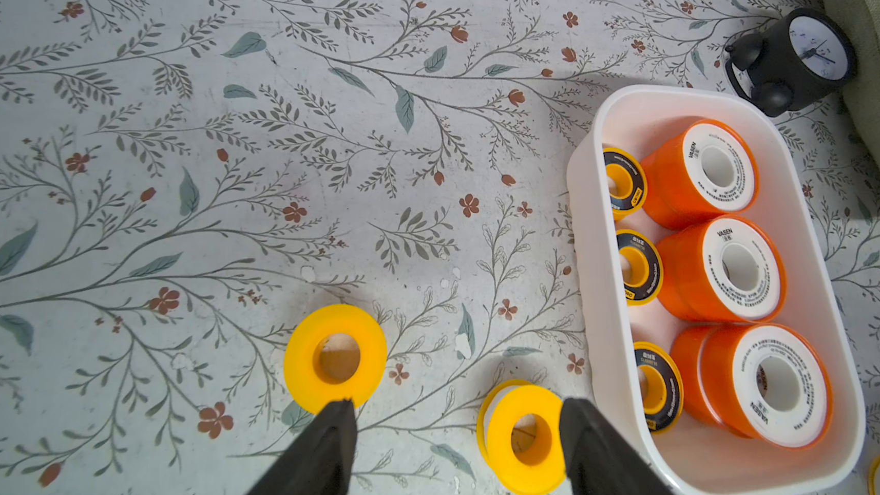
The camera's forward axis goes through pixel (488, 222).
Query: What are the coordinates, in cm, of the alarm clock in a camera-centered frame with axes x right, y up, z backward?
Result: [31.4, 14.5, -32.7]
